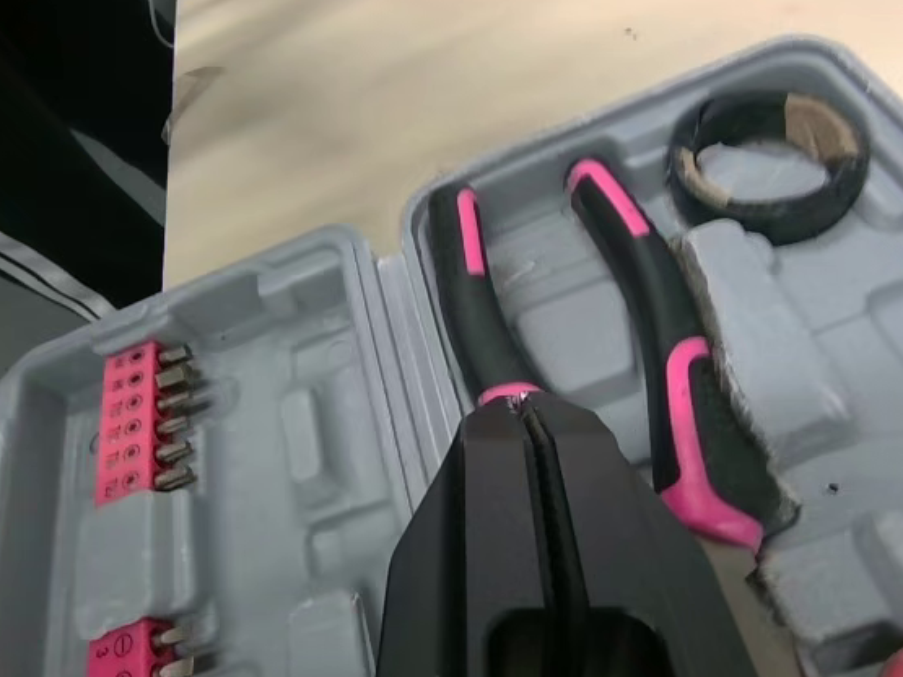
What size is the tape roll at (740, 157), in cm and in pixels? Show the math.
Physical span ~ 4.6 cm
Edge pixels: (672, 140), (860, 187)
Span in the image = sqrt((860 - 672)**2 + (187 - 140)**2) = 194 px
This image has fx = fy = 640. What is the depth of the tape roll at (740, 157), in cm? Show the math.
Depth = focal length * physical span / span in the image = 640 * 4.6 / 194 = 15.2 cm
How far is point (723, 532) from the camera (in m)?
0.114
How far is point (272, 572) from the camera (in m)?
0.148
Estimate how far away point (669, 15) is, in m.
0.217
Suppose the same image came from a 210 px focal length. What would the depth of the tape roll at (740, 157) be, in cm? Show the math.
Depth = focal length * physical span / span in the image = 210 * 4.6 / 194 = 5.0 cm
